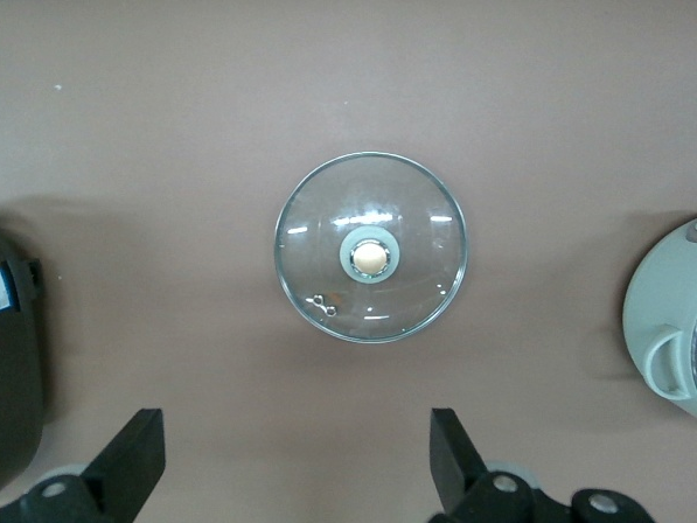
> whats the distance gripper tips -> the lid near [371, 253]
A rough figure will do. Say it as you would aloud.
Three hundred sixty-six millimetres.
